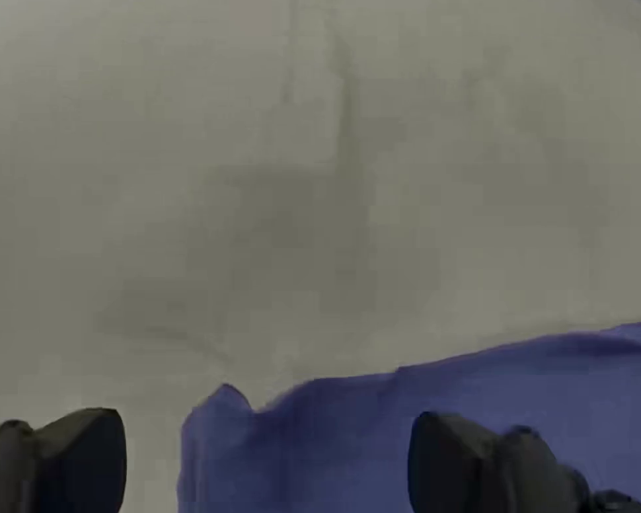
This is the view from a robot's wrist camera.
The range from the camera to the spot at pixel (375,90) is 25.2 centimetres.
Relative to the camera, the spot at pixel (577,183) sits at a depth of 25.8 centimetres.
Between the spot at pixel (236,100) and the spot at pixel (566,57), the distance is 37.0 centimetres.
Of the spot at pixel (102,47) and the spot at pixel (566,57), the one farther from the camera is the spot at pixel (566,57).
